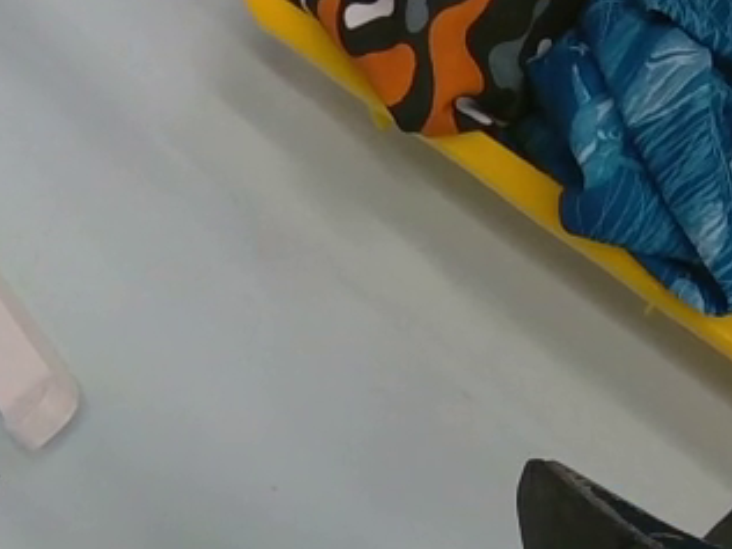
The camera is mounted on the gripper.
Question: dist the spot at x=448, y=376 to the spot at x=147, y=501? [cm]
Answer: Estimated: 13.6 cm.

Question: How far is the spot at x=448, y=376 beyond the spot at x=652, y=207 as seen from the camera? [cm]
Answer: by 8.2 cm

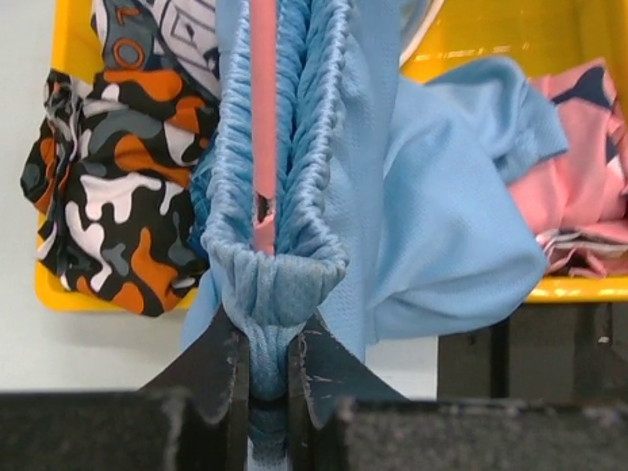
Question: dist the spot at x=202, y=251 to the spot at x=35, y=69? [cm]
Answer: Estimated: 25.4 cm.

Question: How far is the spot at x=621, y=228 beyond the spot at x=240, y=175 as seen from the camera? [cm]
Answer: by 17.2 cm

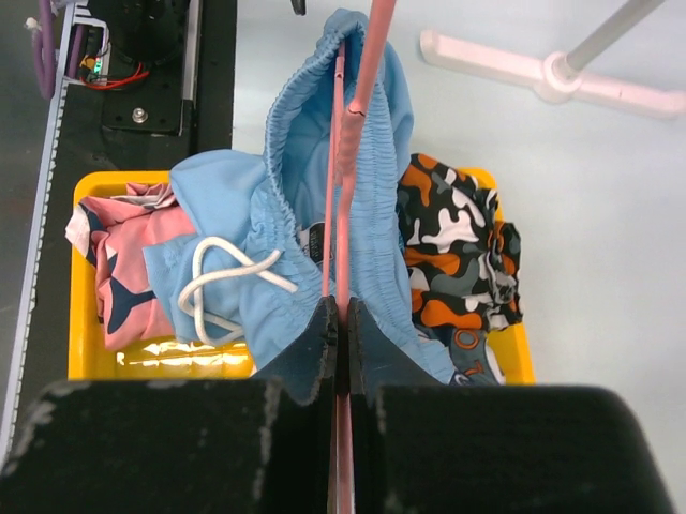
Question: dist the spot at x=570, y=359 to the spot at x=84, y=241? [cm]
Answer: Estimated: 47.9 cm.

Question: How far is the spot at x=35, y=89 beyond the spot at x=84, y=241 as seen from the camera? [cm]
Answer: by 9.5 cm

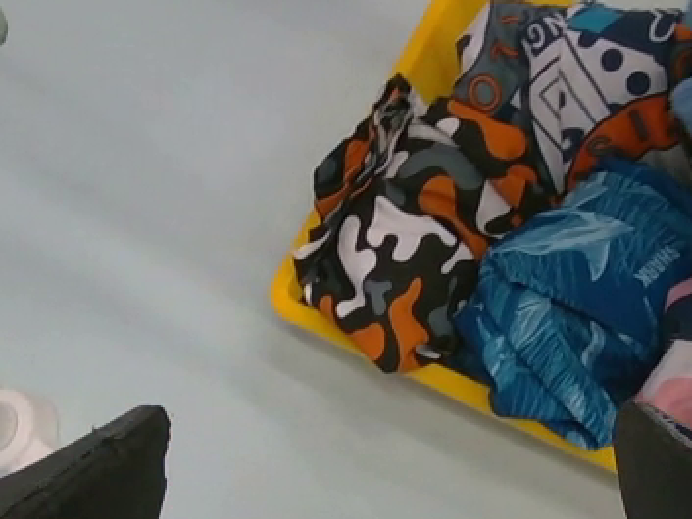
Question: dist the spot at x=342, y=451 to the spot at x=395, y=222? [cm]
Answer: Estimated: 14.6 cm.

